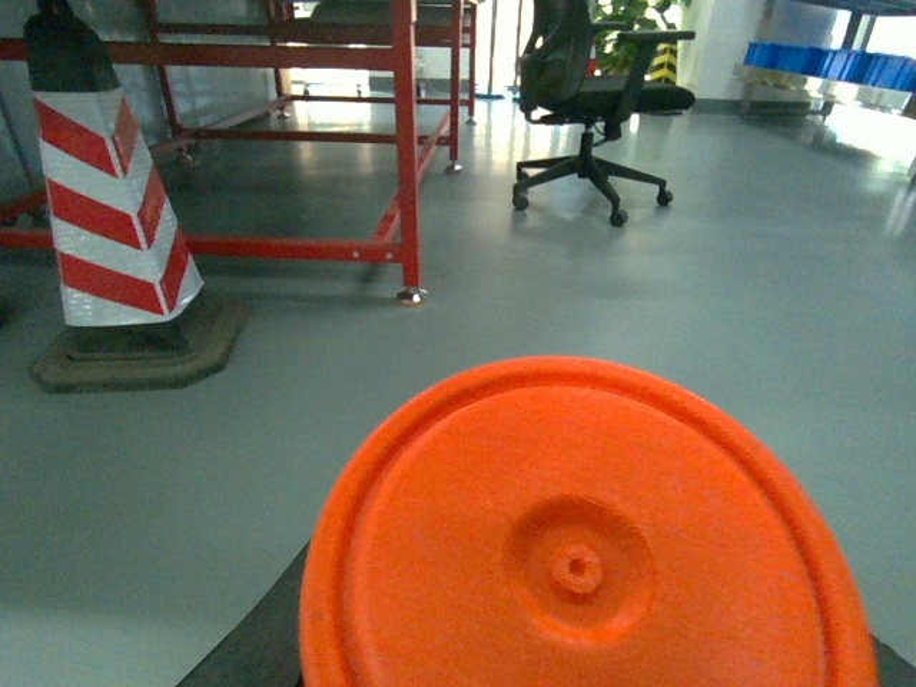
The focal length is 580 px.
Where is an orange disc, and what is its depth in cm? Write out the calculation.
Position in the image: (558, 521)
Endpoints: (319, 522), (822, 522)
Span in pixels = 822 - 319 = 503 px
True span ≈ 5.9 cm
Depth = focal length * true span / span in pixels = 580 * 5.9 / 503 = 6.8 cm
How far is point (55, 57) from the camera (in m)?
0.948
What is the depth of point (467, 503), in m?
0.069
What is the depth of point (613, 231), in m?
1.968
